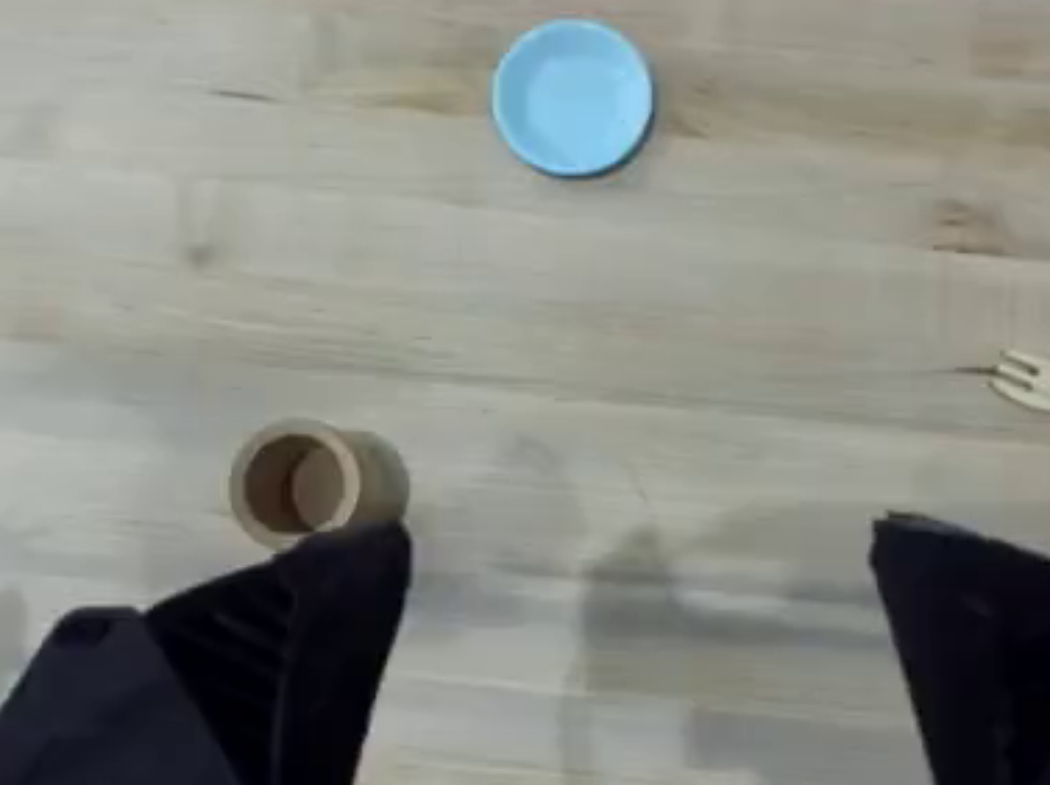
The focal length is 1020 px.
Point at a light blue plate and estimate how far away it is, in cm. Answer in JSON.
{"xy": [575, 79], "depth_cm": 50.9}
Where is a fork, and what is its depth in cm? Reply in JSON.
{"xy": [1031, 379], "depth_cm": 49.9}
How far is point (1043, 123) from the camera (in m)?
0.512
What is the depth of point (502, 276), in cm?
50.8
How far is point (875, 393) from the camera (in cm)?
50.3
